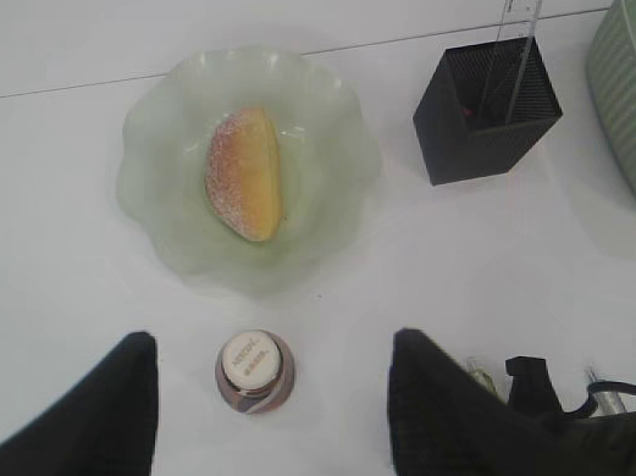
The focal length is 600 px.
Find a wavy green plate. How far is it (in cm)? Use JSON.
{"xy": [330, 155], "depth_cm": 53.6}
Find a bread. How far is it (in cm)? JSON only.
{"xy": [243, 156], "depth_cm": 48.7}
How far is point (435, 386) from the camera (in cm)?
9.4
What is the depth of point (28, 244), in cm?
53.7
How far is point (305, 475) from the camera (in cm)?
46.8
